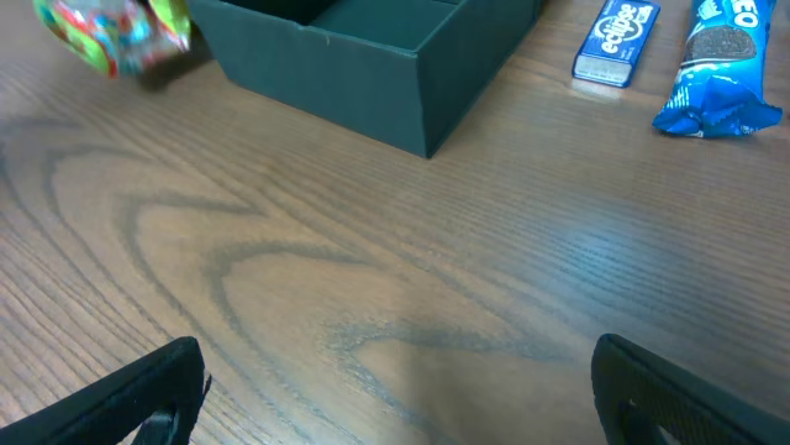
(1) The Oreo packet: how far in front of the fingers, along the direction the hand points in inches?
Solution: approximately 6.2 inches
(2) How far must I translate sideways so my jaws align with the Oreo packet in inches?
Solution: 7.2 inches right
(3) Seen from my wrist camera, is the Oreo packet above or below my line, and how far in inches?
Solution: 1.5 inches up
